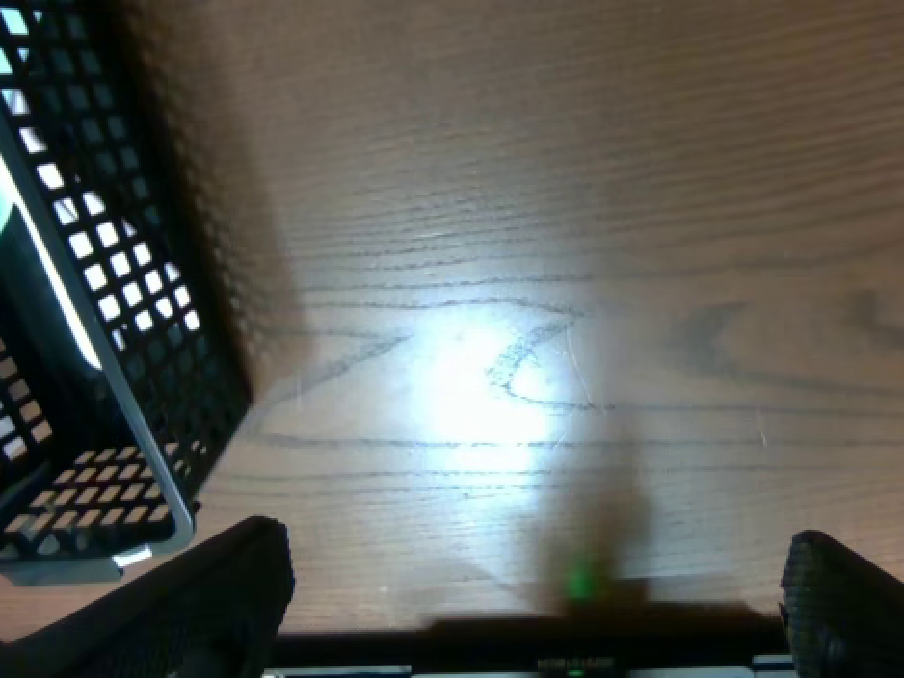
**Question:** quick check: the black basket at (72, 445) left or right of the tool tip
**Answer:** Left, that's it.

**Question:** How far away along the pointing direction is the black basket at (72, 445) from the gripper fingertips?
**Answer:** About 20.1 cm, forward only.

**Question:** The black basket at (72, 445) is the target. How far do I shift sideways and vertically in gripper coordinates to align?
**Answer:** Move 24.3 cm left and 11.3 cm down.

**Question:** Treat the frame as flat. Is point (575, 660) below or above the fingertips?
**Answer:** Point (575, 660) appears below the fingertips in the frame.

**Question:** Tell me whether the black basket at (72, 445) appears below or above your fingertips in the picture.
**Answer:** The black basket at (72, 445) appears above the fingertips in the picture.

